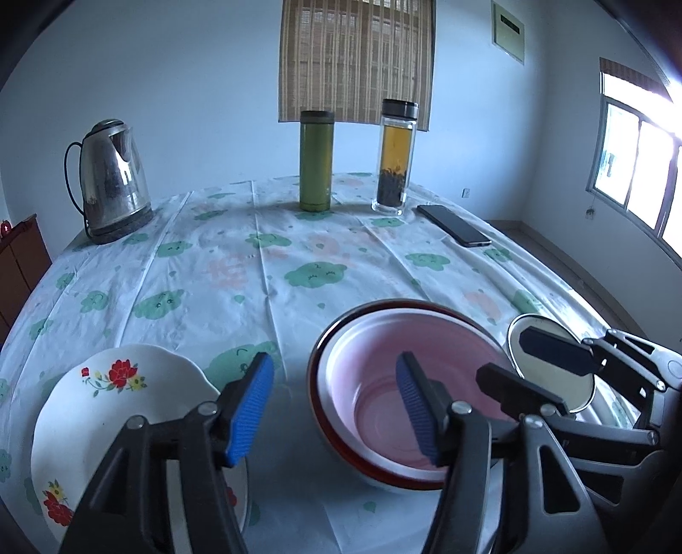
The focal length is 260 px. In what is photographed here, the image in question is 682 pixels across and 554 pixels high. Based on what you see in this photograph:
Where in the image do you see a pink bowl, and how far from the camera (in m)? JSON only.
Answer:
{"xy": [378, 408], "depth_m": 0.159}

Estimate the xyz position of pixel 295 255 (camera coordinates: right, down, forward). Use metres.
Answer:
(-0.049, -0.046, 0.332)

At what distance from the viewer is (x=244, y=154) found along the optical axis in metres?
1.469

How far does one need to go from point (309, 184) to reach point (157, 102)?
5.101ft

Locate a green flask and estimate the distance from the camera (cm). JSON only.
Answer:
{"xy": [315, 159], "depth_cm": 40.7}

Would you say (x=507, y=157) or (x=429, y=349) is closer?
(x=429, y=349)

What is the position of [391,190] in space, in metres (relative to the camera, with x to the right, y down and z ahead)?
(0.107, -0.187, 0.450)

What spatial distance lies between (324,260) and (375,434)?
8.96 inches

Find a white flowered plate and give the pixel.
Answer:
(105, 396)

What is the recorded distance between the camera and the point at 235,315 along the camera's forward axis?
0.244m

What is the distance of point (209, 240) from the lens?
36.1 cm

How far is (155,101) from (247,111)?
0.639 metres

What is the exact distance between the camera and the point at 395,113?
358 mm

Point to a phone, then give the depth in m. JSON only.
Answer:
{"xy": [454, 225], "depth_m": 0.437}

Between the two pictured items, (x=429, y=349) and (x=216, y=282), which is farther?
(x=216, y=282)

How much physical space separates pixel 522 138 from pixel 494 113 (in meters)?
0.570

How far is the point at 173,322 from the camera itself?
9.04 inches

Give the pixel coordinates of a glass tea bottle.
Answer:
(394,157)

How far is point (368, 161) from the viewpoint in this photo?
176.7 cm

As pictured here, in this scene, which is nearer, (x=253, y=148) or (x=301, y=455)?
(x=301, y=455)

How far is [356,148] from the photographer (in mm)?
1682

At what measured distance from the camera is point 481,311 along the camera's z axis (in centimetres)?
26.6

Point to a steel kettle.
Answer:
(112,178)
